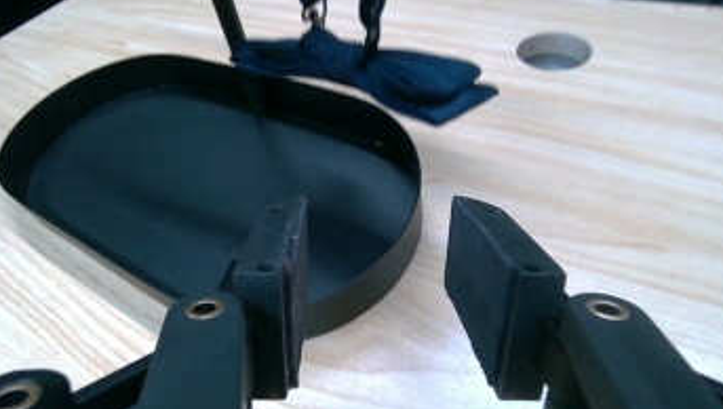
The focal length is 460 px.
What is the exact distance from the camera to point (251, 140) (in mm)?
305

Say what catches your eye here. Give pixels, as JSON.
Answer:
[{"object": "dark blue pouch", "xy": [374, 70]}]

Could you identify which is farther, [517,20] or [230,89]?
[517,20]

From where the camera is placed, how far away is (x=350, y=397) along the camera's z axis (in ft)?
0.621

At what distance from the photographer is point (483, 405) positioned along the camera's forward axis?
0.181 m

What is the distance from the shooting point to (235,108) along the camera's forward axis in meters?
0.331

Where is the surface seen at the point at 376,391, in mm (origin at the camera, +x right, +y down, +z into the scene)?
(6, 78, 190)

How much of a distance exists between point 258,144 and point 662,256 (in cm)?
23.3

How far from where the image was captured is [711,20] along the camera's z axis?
0.330 metres

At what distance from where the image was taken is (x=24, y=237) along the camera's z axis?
0.913ft

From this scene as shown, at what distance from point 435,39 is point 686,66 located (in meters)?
0.167

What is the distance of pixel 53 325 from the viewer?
23.1cm

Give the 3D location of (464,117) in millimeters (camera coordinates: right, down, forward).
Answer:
(66, -56, 298)

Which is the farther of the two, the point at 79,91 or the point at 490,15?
the point at 490,15

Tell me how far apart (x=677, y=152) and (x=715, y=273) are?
78mm

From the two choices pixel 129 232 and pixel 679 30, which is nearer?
pixel 129 232

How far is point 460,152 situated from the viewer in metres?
0.277

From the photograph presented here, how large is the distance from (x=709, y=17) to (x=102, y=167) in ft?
1.427
